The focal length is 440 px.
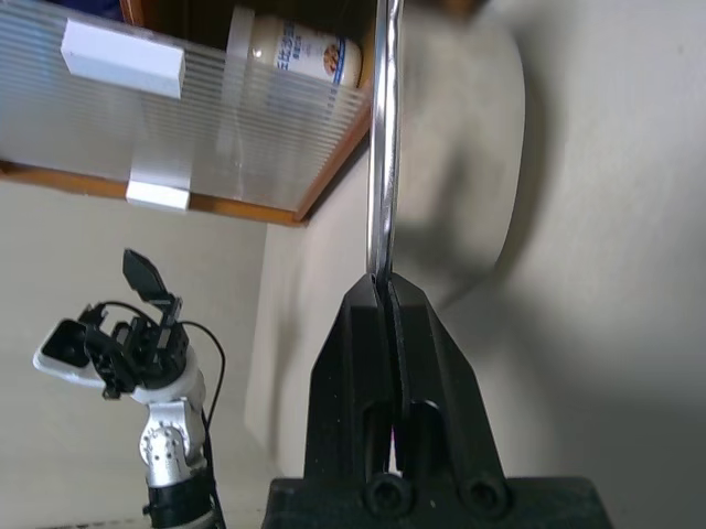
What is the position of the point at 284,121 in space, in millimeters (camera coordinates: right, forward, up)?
(-46, 318, 105)

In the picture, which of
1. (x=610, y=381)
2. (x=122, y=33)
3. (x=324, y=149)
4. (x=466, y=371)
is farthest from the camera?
(x=324, y=149)

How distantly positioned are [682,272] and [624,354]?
0.029m

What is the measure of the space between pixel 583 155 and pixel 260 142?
0.251m

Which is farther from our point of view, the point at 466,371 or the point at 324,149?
the point at 324,149

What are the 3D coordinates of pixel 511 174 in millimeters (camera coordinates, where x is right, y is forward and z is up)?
(61, 161, 33)

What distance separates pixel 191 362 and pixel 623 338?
1.336 ft

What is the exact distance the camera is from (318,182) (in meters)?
0.400

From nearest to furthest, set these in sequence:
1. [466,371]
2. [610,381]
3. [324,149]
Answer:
[466,371], [610,381], [324,149]

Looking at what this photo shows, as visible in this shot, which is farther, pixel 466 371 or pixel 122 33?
pixel 122 33

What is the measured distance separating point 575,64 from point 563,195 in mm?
49

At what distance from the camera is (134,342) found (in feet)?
1.291

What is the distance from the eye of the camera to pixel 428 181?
0.136 m

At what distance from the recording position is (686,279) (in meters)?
0.116

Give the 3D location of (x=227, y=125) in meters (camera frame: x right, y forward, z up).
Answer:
(-0.088, 0.319, 0.102)

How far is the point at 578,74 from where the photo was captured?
156 mm

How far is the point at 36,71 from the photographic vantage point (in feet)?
0.863

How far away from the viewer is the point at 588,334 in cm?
14.2

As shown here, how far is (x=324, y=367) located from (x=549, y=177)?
0.426 feet

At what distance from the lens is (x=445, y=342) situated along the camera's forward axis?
7.9 cm

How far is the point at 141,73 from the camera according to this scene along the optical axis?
9.93 inches

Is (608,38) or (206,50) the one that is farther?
(206,50)

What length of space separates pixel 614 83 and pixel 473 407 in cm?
13.1
